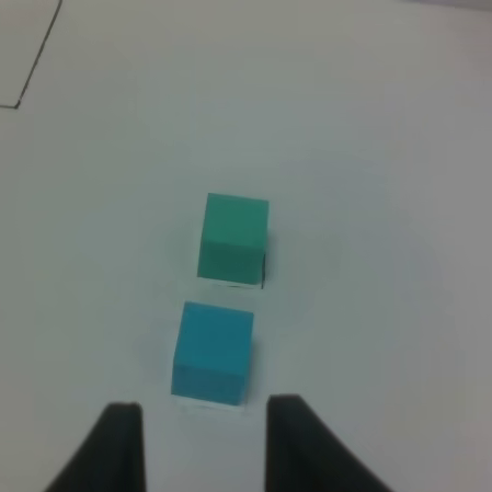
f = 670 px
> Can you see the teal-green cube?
yes
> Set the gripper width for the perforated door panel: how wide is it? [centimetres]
can't see any perforated door panel
